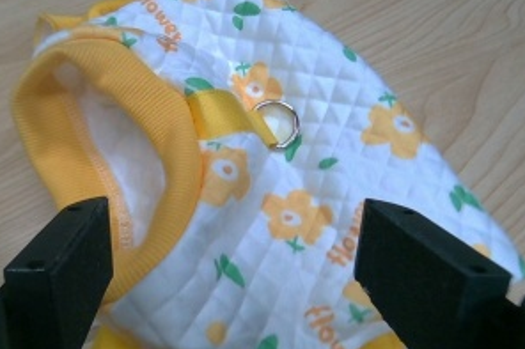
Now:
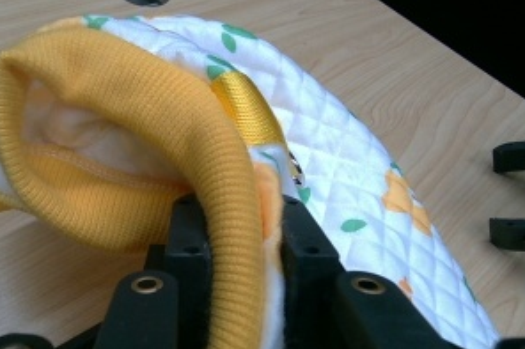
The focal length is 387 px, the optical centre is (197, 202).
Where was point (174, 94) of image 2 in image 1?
moved
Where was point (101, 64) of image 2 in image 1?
moved
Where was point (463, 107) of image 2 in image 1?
out of view
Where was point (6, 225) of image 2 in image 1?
hidden
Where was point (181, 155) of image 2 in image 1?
moved
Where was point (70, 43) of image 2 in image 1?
moved
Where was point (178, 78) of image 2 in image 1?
moved
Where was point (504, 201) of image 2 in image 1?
out of view
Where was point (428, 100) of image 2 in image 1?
out of view
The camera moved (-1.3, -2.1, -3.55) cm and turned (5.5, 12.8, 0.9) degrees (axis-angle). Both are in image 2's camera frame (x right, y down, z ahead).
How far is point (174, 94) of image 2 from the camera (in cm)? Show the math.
Same point in image 1: it moved, so can't triangulate
Depth ≈ 8.8 cm
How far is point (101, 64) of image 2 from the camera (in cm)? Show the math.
Same point in image 1: it moved, so can't triangulate
Depth ≈ 9.0 cm
